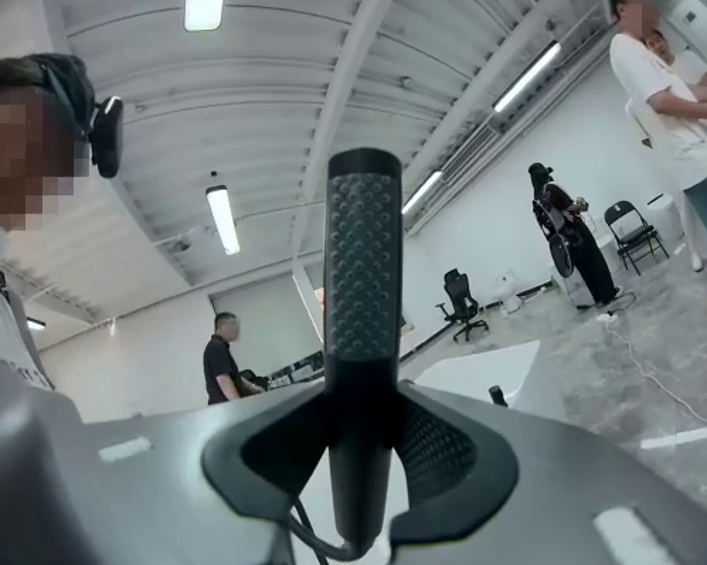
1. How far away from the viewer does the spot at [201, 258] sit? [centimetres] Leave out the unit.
280.8
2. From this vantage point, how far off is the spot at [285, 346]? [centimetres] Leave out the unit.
357.2
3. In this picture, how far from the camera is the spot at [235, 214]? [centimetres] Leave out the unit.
241.4
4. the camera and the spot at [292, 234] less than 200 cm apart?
Nope
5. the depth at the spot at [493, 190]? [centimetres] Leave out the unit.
325.9
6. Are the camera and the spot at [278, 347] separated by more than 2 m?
Yep
